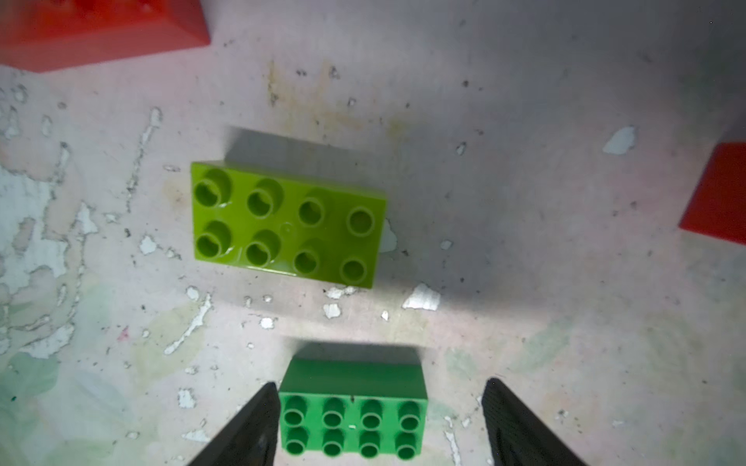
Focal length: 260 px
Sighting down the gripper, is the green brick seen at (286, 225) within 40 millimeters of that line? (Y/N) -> N
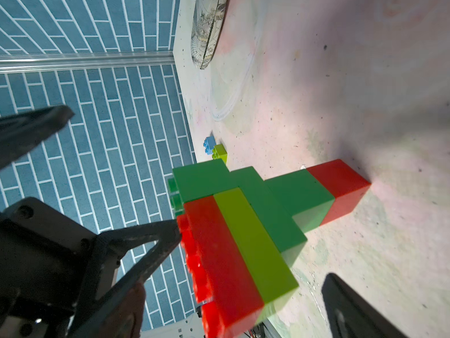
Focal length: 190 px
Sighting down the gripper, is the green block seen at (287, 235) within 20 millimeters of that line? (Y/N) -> N
